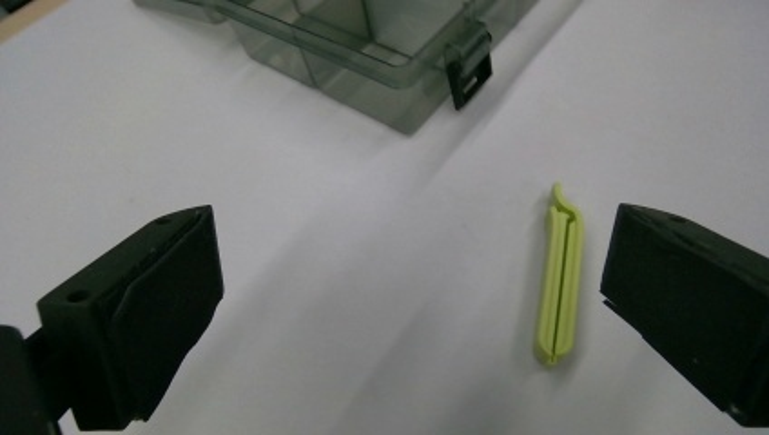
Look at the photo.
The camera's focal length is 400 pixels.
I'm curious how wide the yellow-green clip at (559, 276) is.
1.1 cm.
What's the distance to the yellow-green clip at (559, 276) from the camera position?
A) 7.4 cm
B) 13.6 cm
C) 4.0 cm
B) 13.6 cm
